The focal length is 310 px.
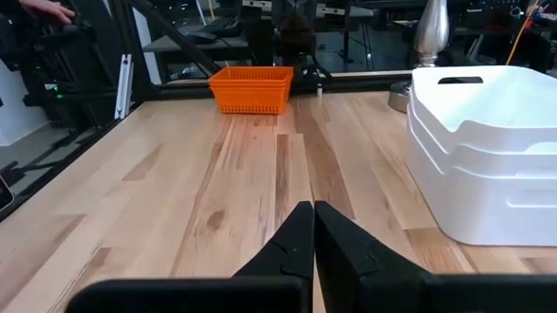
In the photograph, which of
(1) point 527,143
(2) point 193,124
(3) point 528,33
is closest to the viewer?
(1) point 527,143

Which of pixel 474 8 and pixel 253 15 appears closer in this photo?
pixel 253 15

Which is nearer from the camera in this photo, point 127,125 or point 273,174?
point 273,174

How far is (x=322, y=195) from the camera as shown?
37.0 centimetres

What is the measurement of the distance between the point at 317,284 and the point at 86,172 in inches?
14.93

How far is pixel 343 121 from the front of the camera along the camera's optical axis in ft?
1.857

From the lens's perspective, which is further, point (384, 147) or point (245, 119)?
point (245, 119)

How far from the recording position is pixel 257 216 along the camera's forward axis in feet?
1.122

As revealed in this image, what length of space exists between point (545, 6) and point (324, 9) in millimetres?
2785

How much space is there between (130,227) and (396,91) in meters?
0.529

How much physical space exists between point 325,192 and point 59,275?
0.283m

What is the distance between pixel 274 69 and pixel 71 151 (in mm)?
410

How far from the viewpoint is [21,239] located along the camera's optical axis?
12.81 inches

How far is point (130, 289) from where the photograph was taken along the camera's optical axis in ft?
0.112

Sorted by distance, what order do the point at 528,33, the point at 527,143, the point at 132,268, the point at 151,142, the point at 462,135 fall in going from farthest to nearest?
the point at 528,33
the point at 151,142
the point at 132,268
the point at 462,135
the point at 527,143

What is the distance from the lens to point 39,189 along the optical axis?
1.359ft

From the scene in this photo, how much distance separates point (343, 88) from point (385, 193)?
415 millimetres

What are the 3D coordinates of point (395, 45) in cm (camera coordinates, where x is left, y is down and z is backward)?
(-130.8, -124.6, -339.6)

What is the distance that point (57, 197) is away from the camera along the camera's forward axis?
391 mm

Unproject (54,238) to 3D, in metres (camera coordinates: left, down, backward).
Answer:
(0.235, 0.086, -0.324)

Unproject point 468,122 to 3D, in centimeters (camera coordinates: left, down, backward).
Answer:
(-15.4, -2.7, -24.3)

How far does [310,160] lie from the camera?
447 millimetres

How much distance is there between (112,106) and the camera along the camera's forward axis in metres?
0.719
